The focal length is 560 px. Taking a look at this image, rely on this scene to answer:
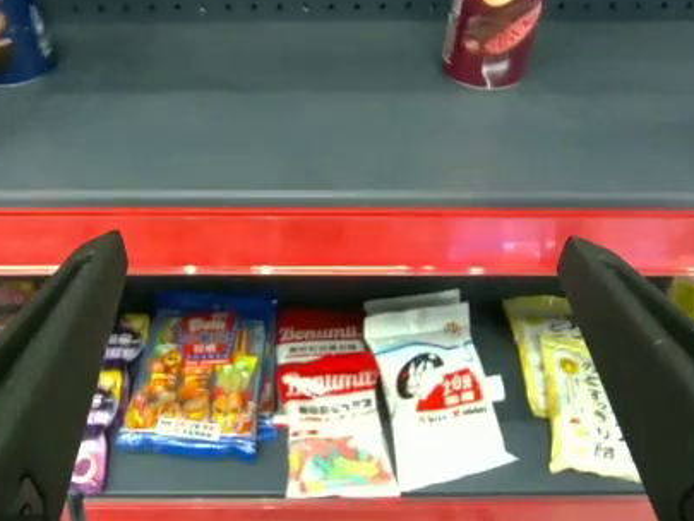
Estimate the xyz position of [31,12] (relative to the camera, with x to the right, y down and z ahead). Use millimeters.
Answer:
(-250, -196, 428)

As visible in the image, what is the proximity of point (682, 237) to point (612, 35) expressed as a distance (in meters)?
0.296

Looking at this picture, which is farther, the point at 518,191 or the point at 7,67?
the point at 7,67

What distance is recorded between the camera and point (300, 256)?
1.097 ft

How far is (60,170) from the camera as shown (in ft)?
1.131

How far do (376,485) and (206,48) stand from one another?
1.628 ft

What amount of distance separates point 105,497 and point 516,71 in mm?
605

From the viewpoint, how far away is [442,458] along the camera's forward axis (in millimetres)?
655

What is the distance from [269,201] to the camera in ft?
1.090

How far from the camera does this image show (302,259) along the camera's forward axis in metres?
0.335

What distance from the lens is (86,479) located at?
1.999 feet

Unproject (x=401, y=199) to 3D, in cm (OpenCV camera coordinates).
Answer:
(3.2, -3.6, 33.5)

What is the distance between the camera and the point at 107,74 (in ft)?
1.509

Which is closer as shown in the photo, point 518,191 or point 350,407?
point 518,191

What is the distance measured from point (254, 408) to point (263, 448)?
0.156ft

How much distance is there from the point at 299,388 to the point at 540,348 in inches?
13.12

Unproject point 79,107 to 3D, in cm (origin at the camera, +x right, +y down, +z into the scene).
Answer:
(-20.4, -11.7, 41.4)

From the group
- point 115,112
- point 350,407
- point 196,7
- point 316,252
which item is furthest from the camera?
point 350,407

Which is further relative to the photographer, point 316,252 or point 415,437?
point 415,437

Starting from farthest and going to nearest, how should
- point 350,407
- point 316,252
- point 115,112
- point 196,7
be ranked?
point 350,407, point 196,7, point 115,112, point 316,252

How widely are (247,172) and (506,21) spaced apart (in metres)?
0.224

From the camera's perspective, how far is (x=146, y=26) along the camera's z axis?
540 millimetres

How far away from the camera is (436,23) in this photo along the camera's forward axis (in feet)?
1.836
